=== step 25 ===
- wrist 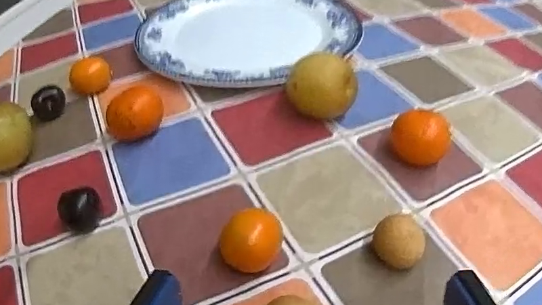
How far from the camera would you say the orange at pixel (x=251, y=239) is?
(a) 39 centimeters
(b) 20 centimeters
(b)
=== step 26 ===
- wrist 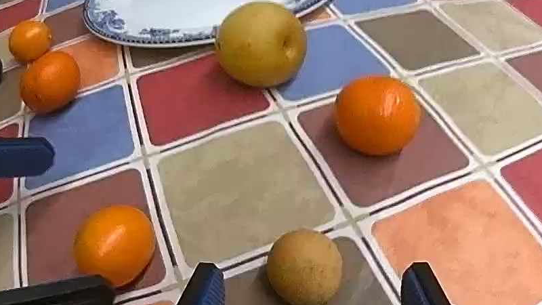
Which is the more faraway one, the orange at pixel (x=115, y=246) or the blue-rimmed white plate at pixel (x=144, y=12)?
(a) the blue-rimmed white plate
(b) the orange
(a)
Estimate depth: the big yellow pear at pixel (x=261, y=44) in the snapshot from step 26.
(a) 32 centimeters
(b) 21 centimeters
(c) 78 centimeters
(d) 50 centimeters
(b)
